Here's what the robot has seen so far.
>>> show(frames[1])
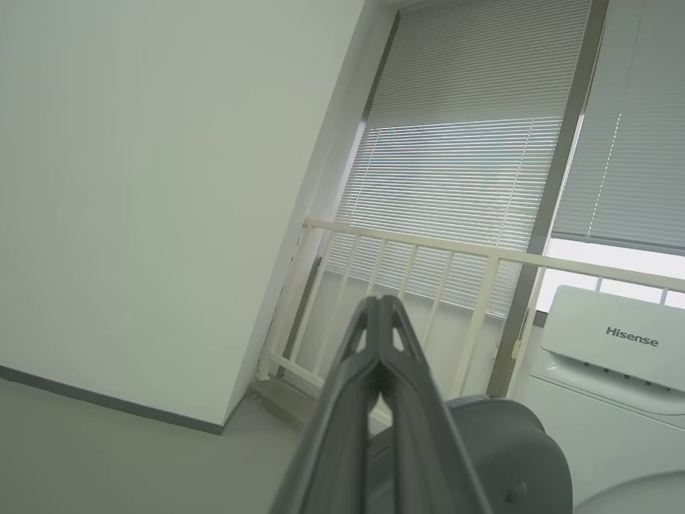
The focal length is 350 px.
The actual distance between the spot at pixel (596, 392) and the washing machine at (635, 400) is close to four centimetres.
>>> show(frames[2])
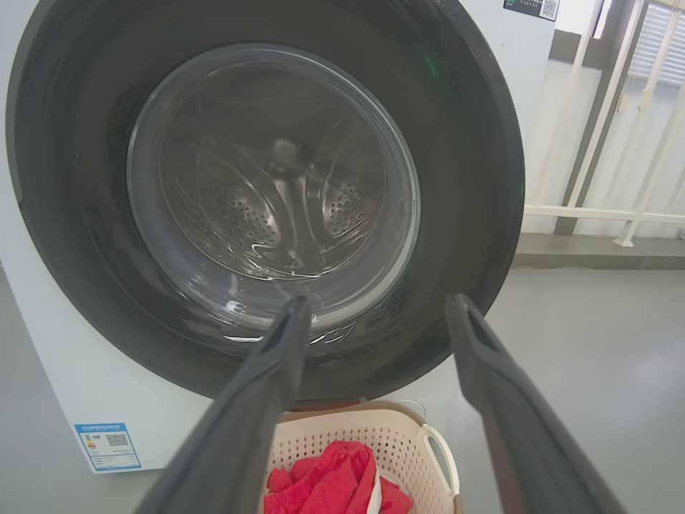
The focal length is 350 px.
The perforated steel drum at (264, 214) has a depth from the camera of forty-five centimetres.
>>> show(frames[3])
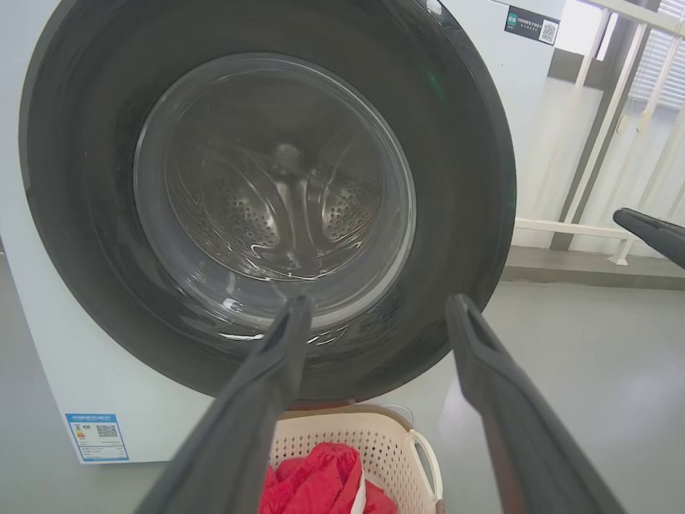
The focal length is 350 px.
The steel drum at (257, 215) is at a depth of forty-five centimetres.
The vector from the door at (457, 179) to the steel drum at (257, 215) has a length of twenty-five centimetres.
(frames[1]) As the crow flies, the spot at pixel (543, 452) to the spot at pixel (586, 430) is twenty-two centimetres.
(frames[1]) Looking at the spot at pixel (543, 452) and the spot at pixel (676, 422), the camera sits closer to the spot at pixel (543, 452).
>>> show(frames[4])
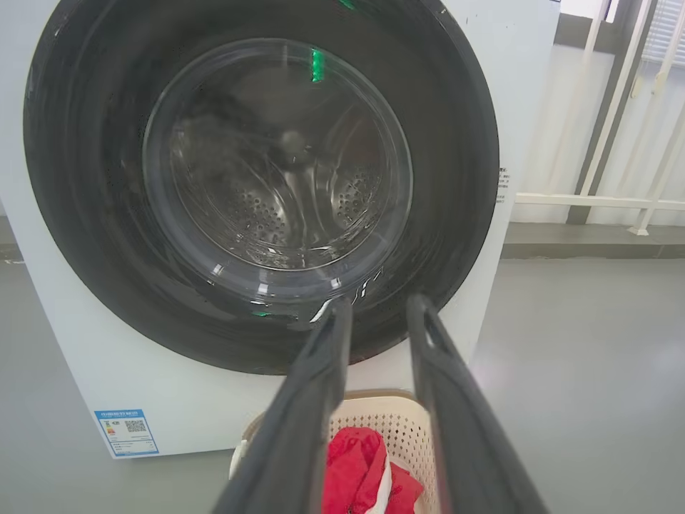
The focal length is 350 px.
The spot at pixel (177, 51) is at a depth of thirty-one centimetres.
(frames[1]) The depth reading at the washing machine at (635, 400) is thirty-four centimetres.
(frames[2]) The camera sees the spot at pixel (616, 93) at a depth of one hundred twenty-seven centimetres.
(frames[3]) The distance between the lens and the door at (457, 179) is thirty-five centimetres.
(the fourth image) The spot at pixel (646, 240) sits one hundred thirty-nine centimetres from the camera.
